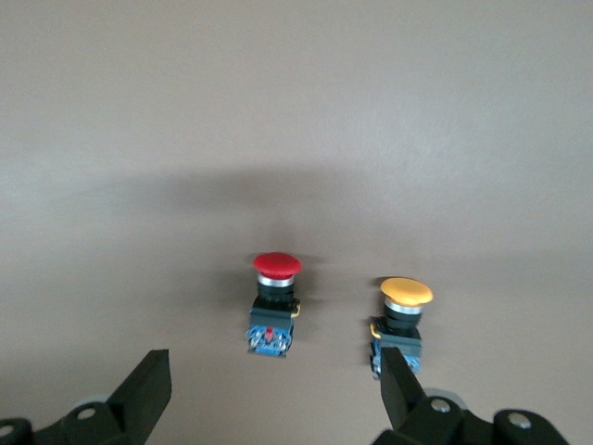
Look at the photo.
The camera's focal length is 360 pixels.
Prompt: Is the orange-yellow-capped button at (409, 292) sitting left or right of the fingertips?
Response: right

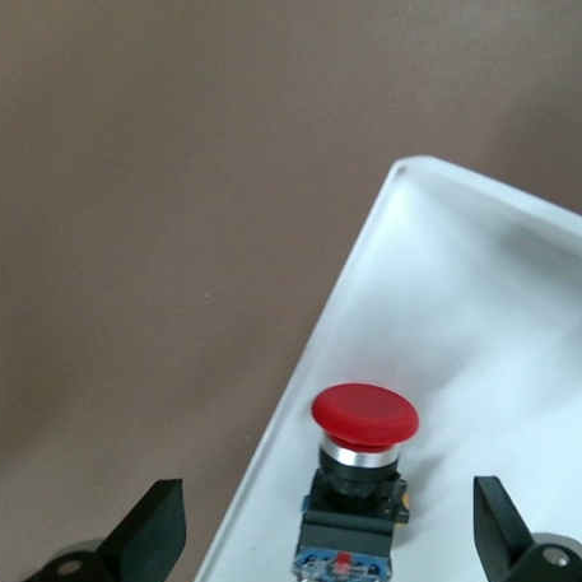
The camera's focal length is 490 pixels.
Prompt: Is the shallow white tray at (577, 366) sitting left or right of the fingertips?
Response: right

